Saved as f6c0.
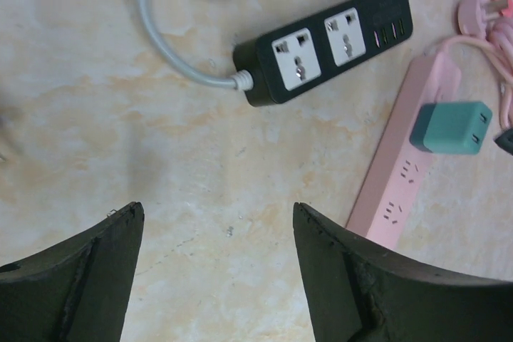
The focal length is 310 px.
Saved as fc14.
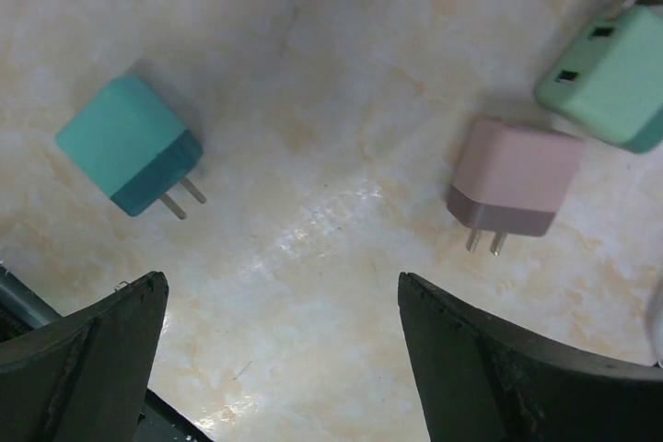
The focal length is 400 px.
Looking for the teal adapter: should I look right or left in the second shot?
Left
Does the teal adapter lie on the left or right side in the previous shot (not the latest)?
Right
